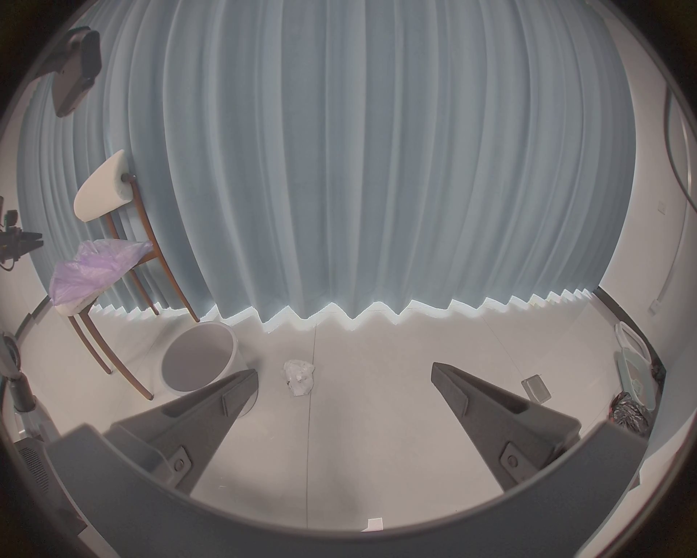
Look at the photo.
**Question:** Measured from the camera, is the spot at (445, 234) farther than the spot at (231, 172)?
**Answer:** yes

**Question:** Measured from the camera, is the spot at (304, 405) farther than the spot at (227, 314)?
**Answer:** no

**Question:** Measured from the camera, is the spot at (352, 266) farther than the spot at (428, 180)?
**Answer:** yes

